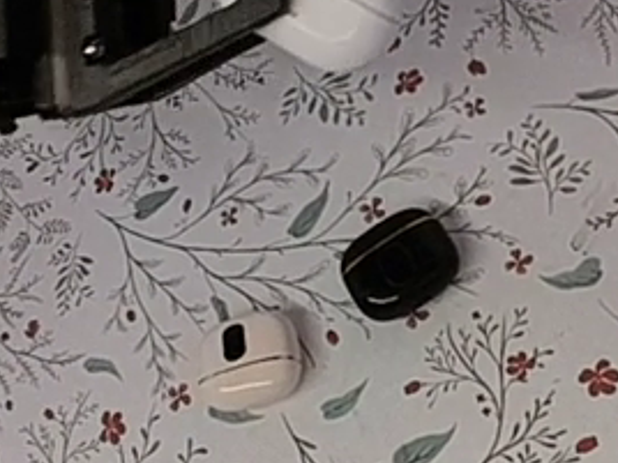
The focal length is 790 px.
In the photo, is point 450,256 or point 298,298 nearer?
point 450,256

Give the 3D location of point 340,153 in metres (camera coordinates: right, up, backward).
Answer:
(0.017, 0.042, -0.426)

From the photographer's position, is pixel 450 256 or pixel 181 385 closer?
pixel 450 256

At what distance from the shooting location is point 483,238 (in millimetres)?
366

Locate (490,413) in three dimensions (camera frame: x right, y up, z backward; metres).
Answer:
(0.076, -0.079, -0.328)

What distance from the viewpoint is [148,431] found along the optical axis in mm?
403

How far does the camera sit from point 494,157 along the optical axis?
1.254 ft

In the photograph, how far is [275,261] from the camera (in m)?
0.413

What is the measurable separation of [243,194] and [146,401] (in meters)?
0.126

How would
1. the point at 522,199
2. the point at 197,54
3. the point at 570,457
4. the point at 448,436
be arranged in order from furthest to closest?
the point at 522,199
the point at 448,436
the point at 570,457
the point at 197,54

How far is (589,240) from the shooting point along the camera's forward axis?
0.341 meters

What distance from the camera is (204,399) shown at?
375 mm

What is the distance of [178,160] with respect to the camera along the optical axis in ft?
1.570

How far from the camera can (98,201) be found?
0.496 metres

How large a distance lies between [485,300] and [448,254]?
27mm

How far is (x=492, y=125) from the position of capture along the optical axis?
1.282 feet

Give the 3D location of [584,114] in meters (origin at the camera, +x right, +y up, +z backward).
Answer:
(0.136, 0.058, -0.370)

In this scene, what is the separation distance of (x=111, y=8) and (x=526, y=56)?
23.8 centimetres

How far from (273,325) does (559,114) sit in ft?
0.576

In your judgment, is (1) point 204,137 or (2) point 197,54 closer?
(2) point 197,54

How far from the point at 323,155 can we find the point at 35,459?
24.2 centimetres

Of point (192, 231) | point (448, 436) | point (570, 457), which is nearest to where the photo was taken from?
point (570, 457)
